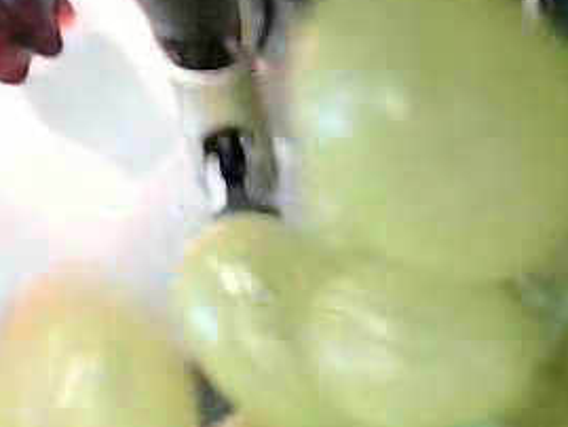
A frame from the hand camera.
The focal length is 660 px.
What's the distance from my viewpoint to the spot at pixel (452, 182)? 0.058 m
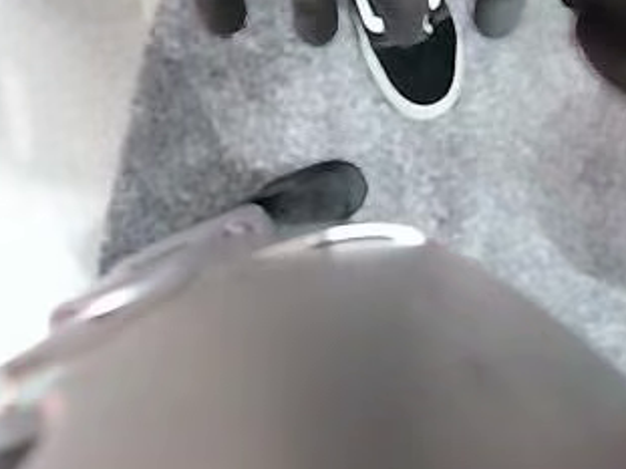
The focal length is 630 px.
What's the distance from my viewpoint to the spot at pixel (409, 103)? 0.612 m
